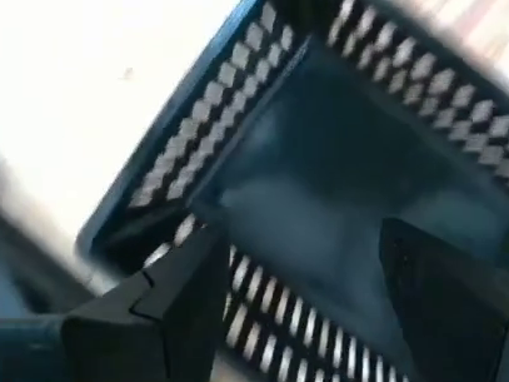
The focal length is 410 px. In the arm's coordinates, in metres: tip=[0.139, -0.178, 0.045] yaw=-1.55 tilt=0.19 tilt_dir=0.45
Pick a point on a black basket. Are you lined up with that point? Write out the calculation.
Black basket: pixel (333, 125)
Where the gripper would land: (303, 190)
Error right in the image ≈ 0.012 m
Error up in the image ≈ 0.026 m
Image right, in the arm's axes = (cos(yaw), sin(yaw)) = (cos(-1.55), sin(-1.55)) = (0.021, -1.000)
Image up, in the arm's axes = (-sin(yaw), cos(yaw)) = (1.000, 0.021)
Move = error right × image right + error up × image up = 0.012 × (0.021, -1.000) + 0.026 × (1.000, 0.021) = (0.026, -0.011) m
Target = tip + move = (0.139, -0.178) + (0.026, -0.011) = (0.165, -0.189) m
Distance to move = √(0.026² + (-0.011)²) = 0.028 m
Lined up (within 0.02 m)? 0.028 ≥ 0.02, so no
